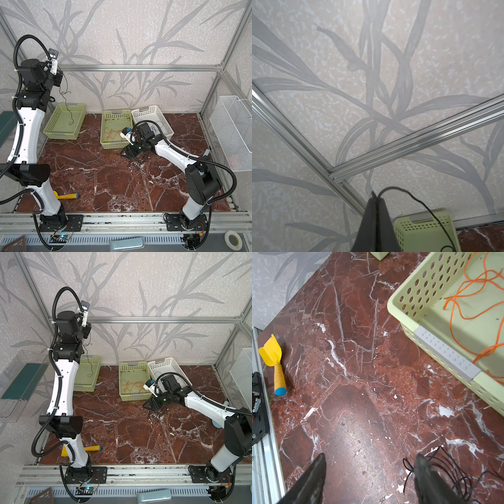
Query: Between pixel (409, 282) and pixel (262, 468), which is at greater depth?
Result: Pixel (262, 468).
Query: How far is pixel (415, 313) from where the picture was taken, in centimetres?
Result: 25.5 centimetres.
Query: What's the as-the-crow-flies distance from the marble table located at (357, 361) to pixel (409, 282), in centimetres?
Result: 16.0 centimetres.
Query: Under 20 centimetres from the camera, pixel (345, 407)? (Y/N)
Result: N.
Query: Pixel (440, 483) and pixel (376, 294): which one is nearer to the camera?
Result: Pixel (440, 483).
